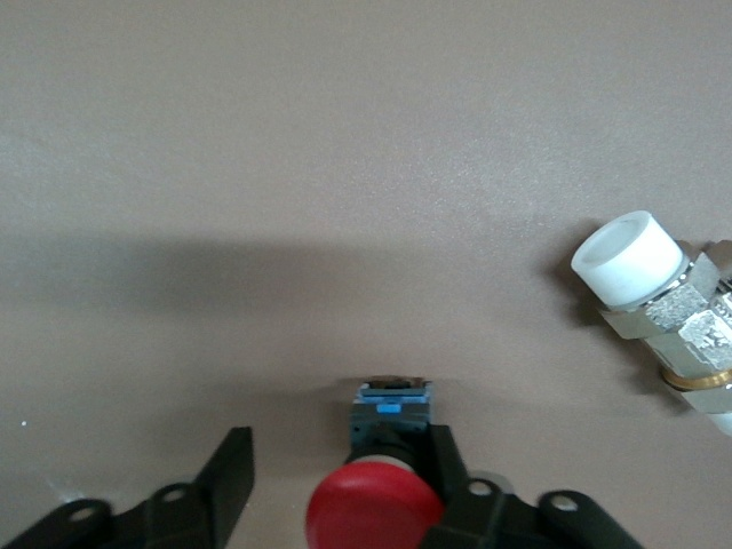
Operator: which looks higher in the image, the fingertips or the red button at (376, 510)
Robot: the fingertips
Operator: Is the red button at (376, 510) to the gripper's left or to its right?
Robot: right
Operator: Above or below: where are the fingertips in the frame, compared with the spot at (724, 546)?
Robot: above
